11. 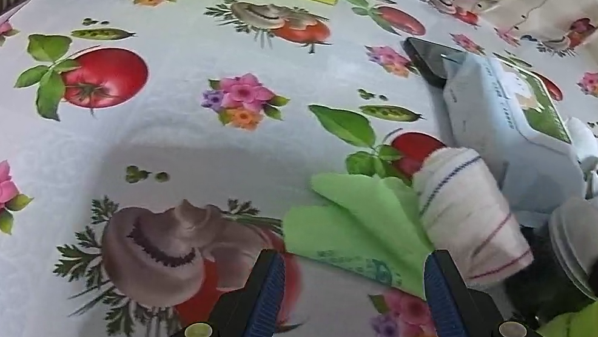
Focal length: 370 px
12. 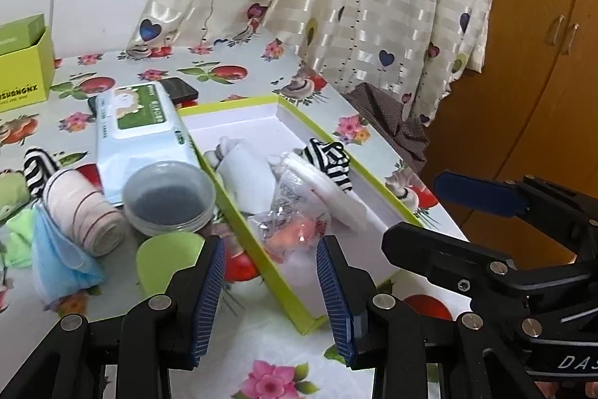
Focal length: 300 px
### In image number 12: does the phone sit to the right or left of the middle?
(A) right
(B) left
B

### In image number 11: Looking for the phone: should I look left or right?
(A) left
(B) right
B

